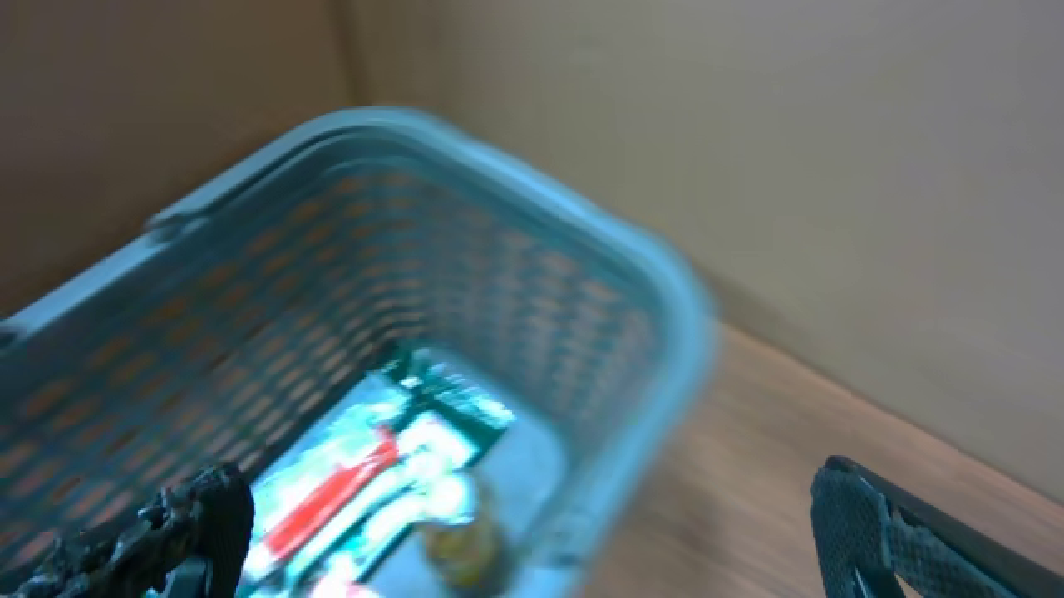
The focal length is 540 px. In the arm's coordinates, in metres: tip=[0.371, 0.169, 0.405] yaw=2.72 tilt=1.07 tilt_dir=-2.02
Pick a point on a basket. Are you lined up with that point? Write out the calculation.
Basket: at (378, 238)
Spot straight below the gripper: below the picture
Gap right in the picture ≈ -0.109 m
Gap up in the picture ≈ 0.253 m
Picture right, in the arm's axes = (cos(yaw), sin(yaw)) = (cos(2.72), sin(2.72)) = (-0.912, 0.409)
Picture up, in the arm's axes = (-sin(yaw), cos(yaw)) = (-0.409, -0.912)
Move = gap right * picture right + gap up * picture up = -0.109 * (-0.912, 0.409) + 0.253 * (-0.409, -0.912) = (-0.004, -0.275) m
Goal = tip + move = (0.371, 0.169) + (-0.004, -0.275) = (0.367, -0.106) m
Length of the move = sqrt((-0.004)^2 + (-0.275)^2) = 0.275 m
Lined up (within 0.02 m)? 0.275 >= 0.02, so no
